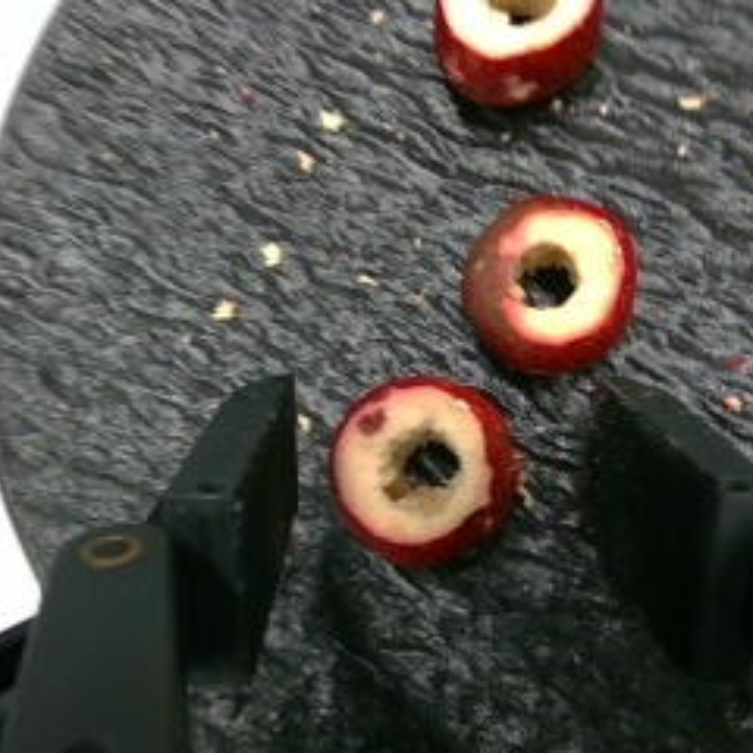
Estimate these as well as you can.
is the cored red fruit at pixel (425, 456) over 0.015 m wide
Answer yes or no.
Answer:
Yes
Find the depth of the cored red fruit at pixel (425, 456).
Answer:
11 cm, roughly.
